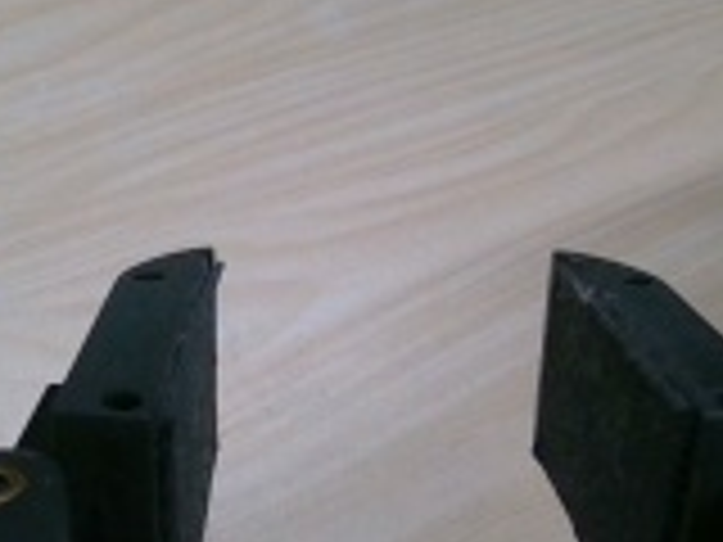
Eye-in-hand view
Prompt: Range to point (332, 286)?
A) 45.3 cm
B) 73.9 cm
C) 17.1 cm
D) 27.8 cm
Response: D)

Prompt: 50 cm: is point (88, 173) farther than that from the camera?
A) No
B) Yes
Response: A)

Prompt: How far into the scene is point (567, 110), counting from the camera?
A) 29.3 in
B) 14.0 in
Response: B)

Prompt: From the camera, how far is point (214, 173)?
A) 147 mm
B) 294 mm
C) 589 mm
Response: B)

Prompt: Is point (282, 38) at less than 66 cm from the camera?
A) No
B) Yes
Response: B)

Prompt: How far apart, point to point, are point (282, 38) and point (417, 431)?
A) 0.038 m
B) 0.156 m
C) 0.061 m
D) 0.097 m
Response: B)

